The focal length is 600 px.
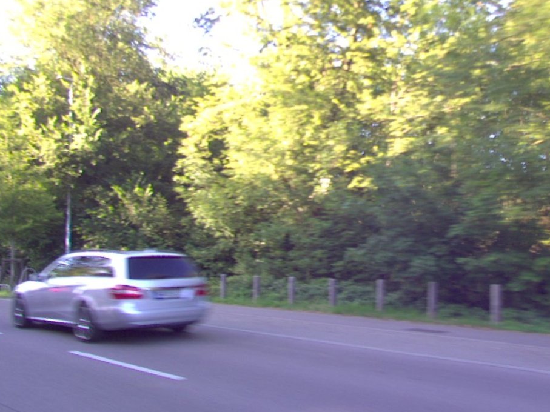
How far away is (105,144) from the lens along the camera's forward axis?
89.4ft

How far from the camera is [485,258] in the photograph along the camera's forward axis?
45.8 ft

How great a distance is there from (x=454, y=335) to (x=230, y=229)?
12755 mm

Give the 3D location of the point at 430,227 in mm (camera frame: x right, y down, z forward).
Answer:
(3820, 508, 14442)

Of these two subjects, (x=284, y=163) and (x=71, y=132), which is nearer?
(x=284, y=163)

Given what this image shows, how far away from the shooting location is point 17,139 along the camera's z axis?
919 inches

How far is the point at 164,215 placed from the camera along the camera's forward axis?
2526 cm

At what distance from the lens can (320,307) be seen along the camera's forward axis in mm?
16114

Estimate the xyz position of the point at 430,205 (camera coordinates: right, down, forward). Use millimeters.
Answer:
(3653, -14, 13844)

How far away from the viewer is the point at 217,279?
9065 millimetres

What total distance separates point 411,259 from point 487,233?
79.6 inches

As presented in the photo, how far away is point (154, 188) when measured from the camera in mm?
27222

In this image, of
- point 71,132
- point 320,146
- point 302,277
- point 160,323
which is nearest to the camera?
point 160,323

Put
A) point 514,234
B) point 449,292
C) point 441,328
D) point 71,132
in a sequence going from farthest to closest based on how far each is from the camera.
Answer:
point 71,132
point 449,292
point 514,234
point 441,328

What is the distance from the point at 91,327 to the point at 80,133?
18.7 meters

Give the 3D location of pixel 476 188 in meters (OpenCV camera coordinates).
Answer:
(5.35, -0.48, 15.47)

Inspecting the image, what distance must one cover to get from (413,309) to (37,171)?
692 inches

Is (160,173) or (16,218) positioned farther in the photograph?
(160,173)

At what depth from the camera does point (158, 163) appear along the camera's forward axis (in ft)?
90.4

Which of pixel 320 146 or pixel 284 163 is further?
pixel 320 146

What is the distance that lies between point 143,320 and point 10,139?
19642 mm

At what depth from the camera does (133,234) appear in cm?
2383

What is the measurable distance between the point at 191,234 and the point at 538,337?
15186 mm
